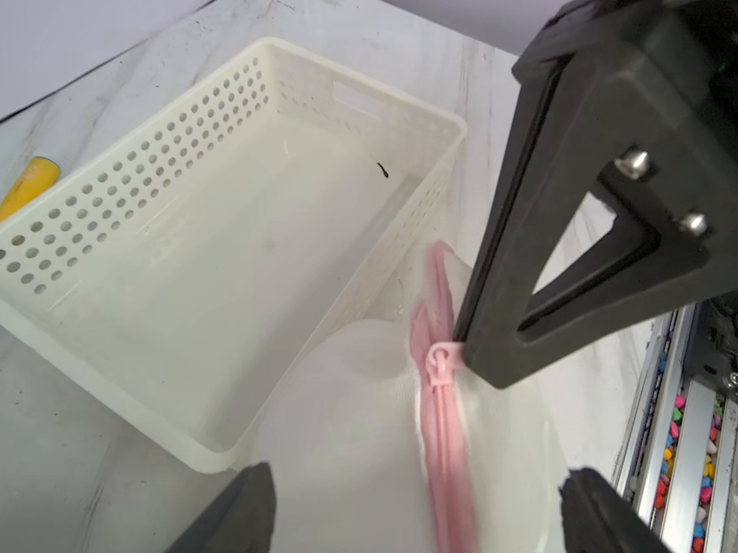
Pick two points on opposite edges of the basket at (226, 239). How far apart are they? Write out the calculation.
Actual span ≈ 34.0 cm
Edge pixels: (76, 382), (346, 69)
Span in pixels = √((346 − 76)² + (382 − 69)²) = 413 px
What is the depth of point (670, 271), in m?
0.110
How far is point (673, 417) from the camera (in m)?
0.368
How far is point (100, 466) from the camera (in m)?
0.315
